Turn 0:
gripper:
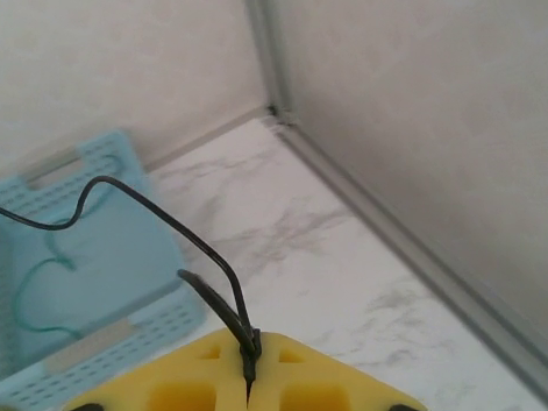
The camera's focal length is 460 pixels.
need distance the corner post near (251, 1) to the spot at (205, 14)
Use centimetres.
6.4 cm
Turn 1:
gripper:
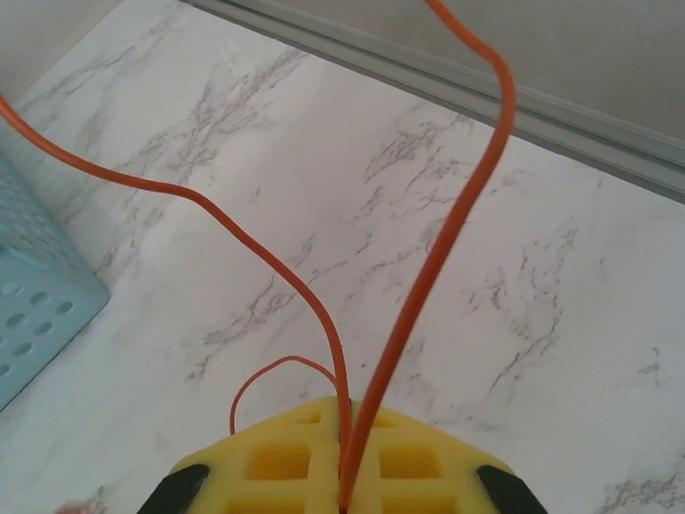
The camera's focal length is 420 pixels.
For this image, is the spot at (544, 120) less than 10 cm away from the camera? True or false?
False
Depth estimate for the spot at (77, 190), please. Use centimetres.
30.1 cm
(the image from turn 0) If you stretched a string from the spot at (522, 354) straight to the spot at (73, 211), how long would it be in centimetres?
54.2 cm
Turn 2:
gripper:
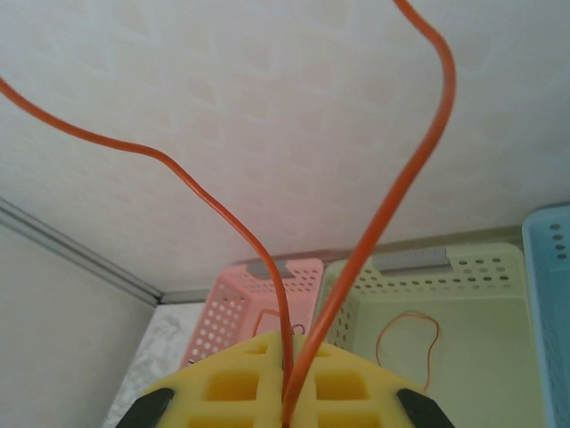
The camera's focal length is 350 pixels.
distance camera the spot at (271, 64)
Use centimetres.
26.3 cm
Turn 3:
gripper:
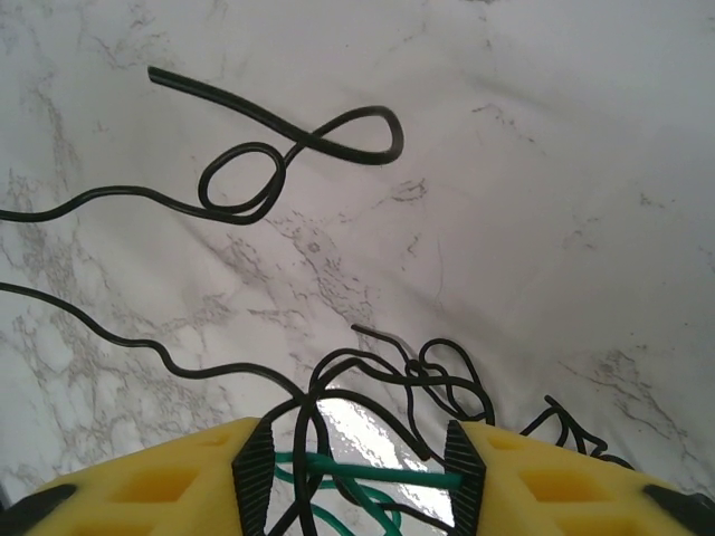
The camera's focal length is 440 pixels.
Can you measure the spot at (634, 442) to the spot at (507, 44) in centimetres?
13.0 cm
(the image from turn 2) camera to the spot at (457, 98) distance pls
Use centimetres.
25.5 cm
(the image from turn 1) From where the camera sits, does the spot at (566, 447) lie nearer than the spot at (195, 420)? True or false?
True
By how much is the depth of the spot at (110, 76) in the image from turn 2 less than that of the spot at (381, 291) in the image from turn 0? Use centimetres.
16.5 cm
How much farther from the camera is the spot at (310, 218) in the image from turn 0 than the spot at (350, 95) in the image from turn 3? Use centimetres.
37.1 cm
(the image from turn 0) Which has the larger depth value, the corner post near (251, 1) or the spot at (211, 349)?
The corner post near (251, 1)
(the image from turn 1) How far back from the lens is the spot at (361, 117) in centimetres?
25.3 cm
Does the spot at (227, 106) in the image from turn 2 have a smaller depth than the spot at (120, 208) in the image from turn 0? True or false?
True
